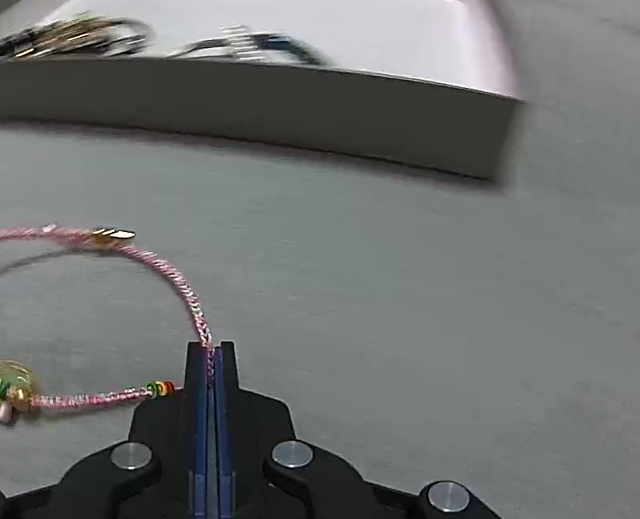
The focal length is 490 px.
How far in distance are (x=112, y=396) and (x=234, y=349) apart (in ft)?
0.113

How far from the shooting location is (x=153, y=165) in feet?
0.580

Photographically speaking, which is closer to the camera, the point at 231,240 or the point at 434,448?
the point at 434,448

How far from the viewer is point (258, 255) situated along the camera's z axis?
0.152 meters

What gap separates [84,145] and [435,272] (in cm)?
14.6

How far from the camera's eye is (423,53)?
24.2 cm

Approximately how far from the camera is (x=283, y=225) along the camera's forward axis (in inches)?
6.36

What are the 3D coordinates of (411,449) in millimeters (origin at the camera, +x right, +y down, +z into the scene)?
(25, 47, 116)

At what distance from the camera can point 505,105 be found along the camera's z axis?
0.506 ft

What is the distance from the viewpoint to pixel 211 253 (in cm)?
15.1

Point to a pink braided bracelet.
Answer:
[84,309]

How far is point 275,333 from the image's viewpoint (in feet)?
0.442

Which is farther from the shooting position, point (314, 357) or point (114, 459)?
point (314, 357)

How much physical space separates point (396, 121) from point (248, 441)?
12.1 cm

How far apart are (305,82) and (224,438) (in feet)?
0.393

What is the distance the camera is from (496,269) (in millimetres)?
155

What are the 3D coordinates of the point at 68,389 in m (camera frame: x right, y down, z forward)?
(-0.066, 0.036, 0.117)

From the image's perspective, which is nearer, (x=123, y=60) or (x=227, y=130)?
(x=123, y=60)
